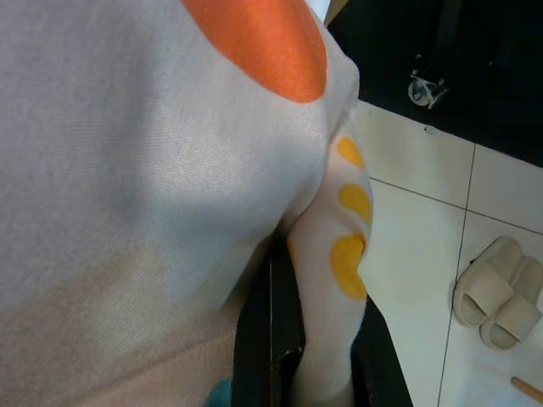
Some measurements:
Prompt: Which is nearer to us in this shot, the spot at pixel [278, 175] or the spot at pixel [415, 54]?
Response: the spot at pixel [278, 175]

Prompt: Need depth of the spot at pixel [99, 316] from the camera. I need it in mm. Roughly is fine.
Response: 63 mm

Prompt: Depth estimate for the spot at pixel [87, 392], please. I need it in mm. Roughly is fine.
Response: 68 mm

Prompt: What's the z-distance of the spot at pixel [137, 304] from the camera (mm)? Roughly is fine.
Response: 66 mm

